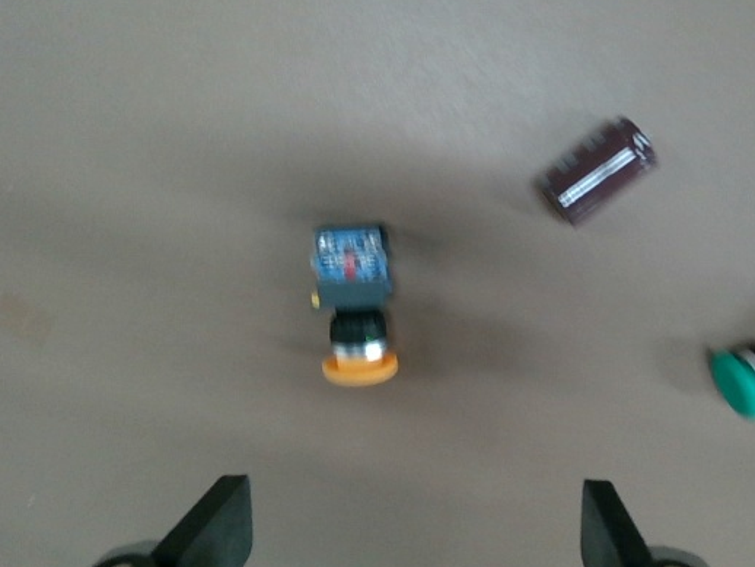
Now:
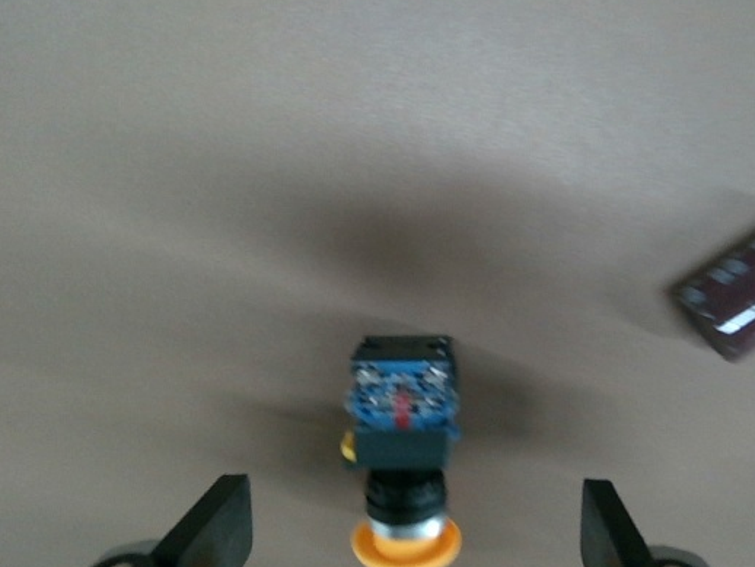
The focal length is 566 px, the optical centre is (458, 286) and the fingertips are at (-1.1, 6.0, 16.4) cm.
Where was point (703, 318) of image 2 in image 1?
[553, 198]
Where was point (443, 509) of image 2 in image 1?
[385, 338]
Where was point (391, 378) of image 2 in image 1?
[340, 243]
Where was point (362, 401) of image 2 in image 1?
[322, 261]
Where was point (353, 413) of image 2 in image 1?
[316, 271]
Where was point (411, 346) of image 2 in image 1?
[354, 224]
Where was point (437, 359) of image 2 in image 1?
[371, 228]
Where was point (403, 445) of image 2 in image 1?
[352, 292]
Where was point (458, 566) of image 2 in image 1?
[402, 391]
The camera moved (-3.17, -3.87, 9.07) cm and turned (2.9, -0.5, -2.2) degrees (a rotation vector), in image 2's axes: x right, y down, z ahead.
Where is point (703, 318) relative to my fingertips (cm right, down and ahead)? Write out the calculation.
Match in image 1: (553, 198)
Lens distortion: small
With the camera's turn undone = (553, 198) rotated by (-2.9, 0.5, 2.2) degrees = (560, 231)
Shift in x = 560 − 703 = -143 px
Pixels from centre = 560 − 458 = 102 px
Depth = (focal length × move right − pixels from centre × move ahead) ÷ shift = (566 × (-3.17) − 102 × 9.07) ÷ (-143) = (-1794.22 − 925.14) ÷ (-143) = -2719.36 ÷ (-143) = 19.0 cm
Right of the camera = (x − centre x) × depth ÷ focal length = (703 − 458) × 19.0 ÷ 566 = 8.2 cm
Down from the camera = (y − centre y) × depth ÷ focal length = (318 − 286) × 19.0 ÷ 566 = 1.1 cm
From the fingertips = (right, down, depth) − fingertips = (8.2, 1.1, 19.0) − (-1.1, 6.0, 16.4) = (9.3, -4.9, 2.6) cm
Is that point where the fingertips would close? no
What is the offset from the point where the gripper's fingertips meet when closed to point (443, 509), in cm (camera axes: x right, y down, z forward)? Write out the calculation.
Match in image 1: (385, 338)
Lens distortion: small
With the camera's turn undone = (385, 338) rotated by (-2.9, 0.5, 2.2) degrees = (387, 364)
Shift in y = 364 − 509 = -145 px
Pixels from centre = 364 − 286 = 78 px
Depth = (focal length × move down − pixels from centre × move ahead) ÷ shift = (566 × (-3.87) − 78 × 9.07) ÷ (-145) = (-2190.42 − 707.46) ÷ (-145) = -2897.88 ÷ (-145) = 20.0 cm
Right of the camera = (x − centre x) × depth ÷ focal length = (443 − 458) × 20.0 ÷ 566 = -0.5 cm
Down from the camera = (y − centre y) × depth ÷ focal length = (509 − 286) × 20.0 ÷ 566 = 7.9 cm
From the fingertips = (right, down, depth) − fingertips = (-0.5, 7.9, 20.0) − (-1.1, 6.0, 16.4) = (0.6, 1.9, 3.6) cm
Is that point where the fingertips would close? no
